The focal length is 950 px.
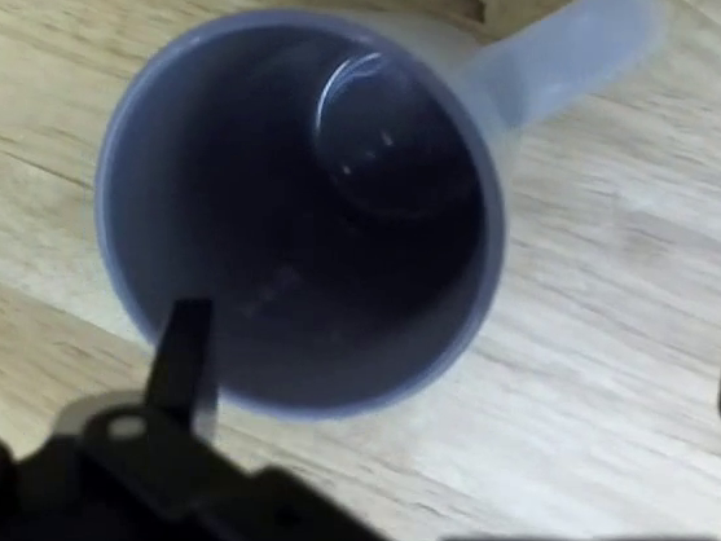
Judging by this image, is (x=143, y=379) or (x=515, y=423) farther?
(x=143, y=379)

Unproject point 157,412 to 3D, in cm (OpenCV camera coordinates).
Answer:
(-2.6, 1.8, 11.9)

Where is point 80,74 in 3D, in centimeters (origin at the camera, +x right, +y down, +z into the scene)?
(-9.9, -6.9, 32.7)

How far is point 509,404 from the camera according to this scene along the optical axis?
0.327 meters

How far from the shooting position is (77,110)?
1.089 feet

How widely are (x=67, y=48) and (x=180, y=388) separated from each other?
0.768 feet

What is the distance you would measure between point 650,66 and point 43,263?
8.88 inches

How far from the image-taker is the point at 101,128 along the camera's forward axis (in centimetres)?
33.2

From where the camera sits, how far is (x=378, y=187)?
30.6cm

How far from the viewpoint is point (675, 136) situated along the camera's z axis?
0.287m

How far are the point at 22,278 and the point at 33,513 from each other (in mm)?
268

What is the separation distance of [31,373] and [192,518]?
302 mm

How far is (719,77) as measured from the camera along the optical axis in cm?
27.9

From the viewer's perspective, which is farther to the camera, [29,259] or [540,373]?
[29,259]

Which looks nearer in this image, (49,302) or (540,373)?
(540,373)

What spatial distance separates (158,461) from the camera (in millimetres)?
108

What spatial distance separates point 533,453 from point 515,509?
23 mm

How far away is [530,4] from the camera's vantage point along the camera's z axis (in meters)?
0.285

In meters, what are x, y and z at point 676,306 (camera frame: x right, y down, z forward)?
(0.097, 0.011, 0.303)

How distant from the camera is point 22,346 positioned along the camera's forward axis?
0.369 meters

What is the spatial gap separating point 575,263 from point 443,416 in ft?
0.235
